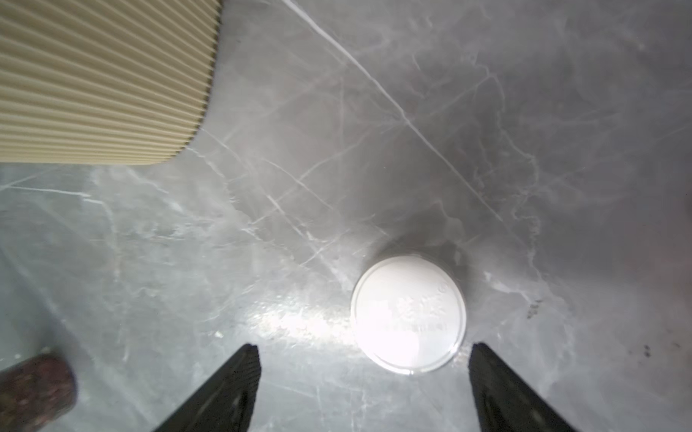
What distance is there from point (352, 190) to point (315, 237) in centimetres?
3.7

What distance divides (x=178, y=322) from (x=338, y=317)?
126mm

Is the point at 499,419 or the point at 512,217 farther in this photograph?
the point at 512,217

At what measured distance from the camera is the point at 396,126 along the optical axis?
14.9 cm

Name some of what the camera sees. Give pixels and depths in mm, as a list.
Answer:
- lid (409, 314): 139 mm
- counter (492, 148): 137 mm

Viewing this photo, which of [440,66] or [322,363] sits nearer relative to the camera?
[440,66]

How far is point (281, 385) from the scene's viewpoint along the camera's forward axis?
180mm

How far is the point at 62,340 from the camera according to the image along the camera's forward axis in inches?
9.02

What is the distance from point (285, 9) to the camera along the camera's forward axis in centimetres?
16.0

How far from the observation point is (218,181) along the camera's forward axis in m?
0.18

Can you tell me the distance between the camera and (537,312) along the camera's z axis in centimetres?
13.8

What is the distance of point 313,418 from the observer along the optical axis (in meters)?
0.18

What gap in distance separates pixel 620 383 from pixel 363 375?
0.14 meters

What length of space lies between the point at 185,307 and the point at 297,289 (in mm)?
92

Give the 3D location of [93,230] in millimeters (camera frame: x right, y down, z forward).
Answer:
(-200, 11, 212)

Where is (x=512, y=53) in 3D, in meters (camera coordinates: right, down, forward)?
(0.089, -0.081, 0.132)

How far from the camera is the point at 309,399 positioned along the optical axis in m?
0.18
